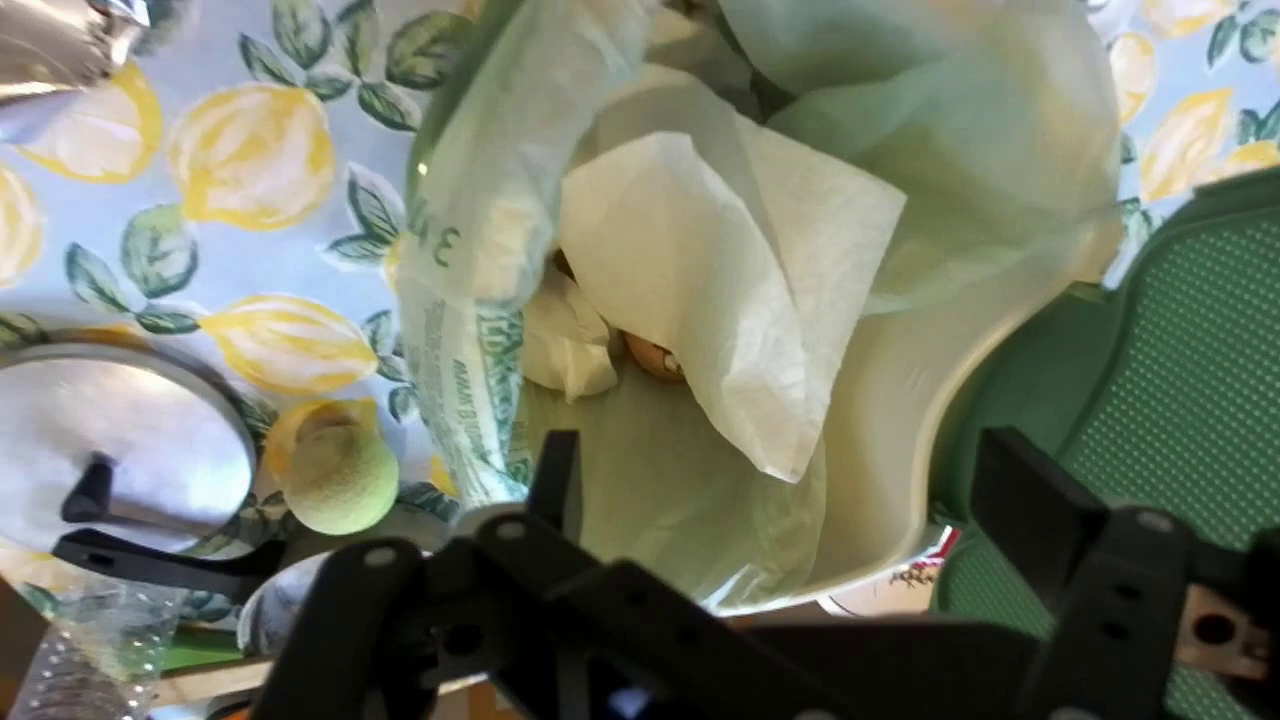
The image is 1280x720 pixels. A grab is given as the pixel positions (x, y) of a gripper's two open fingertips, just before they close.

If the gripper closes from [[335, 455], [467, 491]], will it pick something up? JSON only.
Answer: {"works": false, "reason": "finger_hits_object"}

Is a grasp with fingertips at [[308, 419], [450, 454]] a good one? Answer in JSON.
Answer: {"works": false, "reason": "slips"}

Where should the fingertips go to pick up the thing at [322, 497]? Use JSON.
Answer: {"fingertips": [[269, 466], [413, 475]]}

